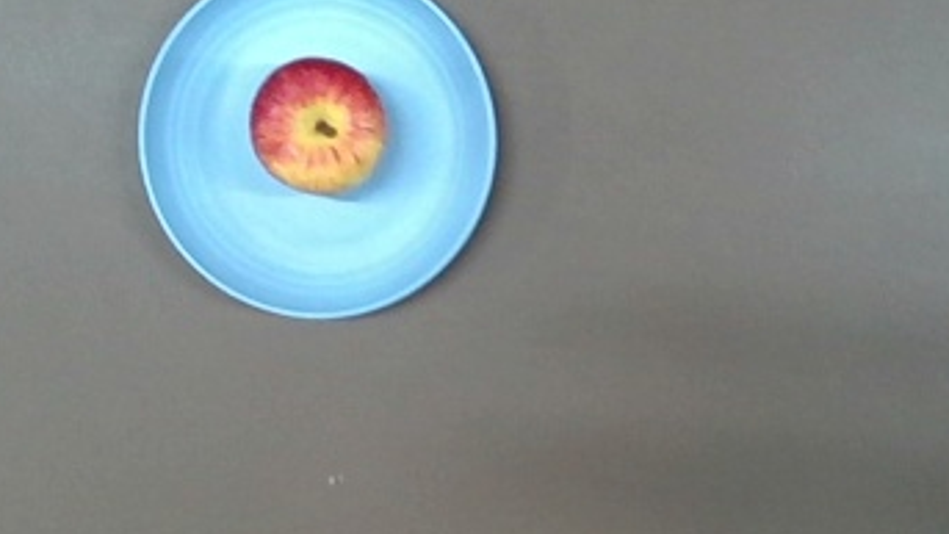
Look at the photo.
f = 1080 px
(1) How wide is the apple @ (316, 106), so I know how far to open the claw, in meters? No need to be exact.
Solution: 0.07 m
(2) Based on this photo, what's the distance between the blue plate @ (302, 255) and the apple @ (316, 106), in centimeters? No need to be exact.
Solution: 10 cm
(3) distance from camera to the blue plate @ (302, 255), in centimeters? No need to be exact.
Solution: 62 cm
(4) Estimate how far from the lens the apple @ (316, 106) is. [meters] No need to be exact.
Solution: 0.55 m
